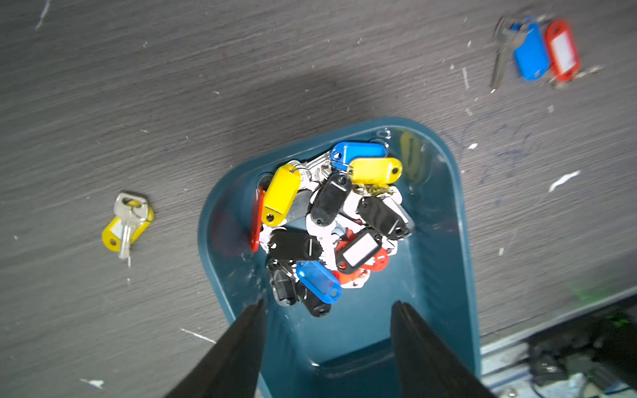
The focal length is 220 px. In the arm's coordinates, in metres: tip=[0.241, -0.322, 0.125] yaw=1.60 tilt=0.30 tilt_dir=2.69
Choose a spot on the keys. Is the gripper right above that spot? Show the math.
Keys: pixel (328, 218)
Spot straight below the gripper: (306, 235)
Gap right in the image ≈ 0.018 m
Gap up in the image ≈ 0.012 m
Image right, in the arm's axes = (cos(yaw), sin(yaw)) = (cos(1.60), sin(1.60)) = (-0.029, 1.000)
Image up, in the arm's axes = (-sin(yaw), cos(yaw)) = (-1.000, -0.029)
Move = gap right × image right + gap up × image up = 0.018 × (-0.029, 1.000) + 0.012 × (-1.000, -0.029) = (-0.013, 0.018) m
New position = tip + move = (0.241, -0.322) + (-0.013, 0.018) = (0.228, -0.304) m
Distance to move = √((-0.013)² + 0.018²) = 0.022 m
Lined up (within 0.02 m)? 0.022 ≥ 0.02, so no
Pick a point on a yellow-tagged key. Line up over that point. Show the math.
Yellow-tagged key: pixel (127, 224)
Spot straight below the gripper: (306, 235)
Gap right in the image ≈ -0.145 m
Gap up in the image ≈ 0.010 m
Image right, in the arm's axes = (cos(yaw), sin(yaw)) = (cos(1.60), sin(1.60)) = (-0.029, 1.000)
Image up, in the arm's axes = (-sin(yaw), cos(yaw)) = (-1.000, -0.029)
Move = gap right × image right + gap up × image up = -0.145 × (-0.029, 1.000) + 0.010 × (-1.000, -0.029) = (-0.006, -0.145) m
New position = tip + move = (0.241, -0.322) + (-0.006, -0.145) = (0.235, -0.467) m
Distance to move = √((-0.006)² + (-0.145)²) = 0.145 m
Lined up before the move (within 0.02 m)? 0.145 ≥ 0.02, so no
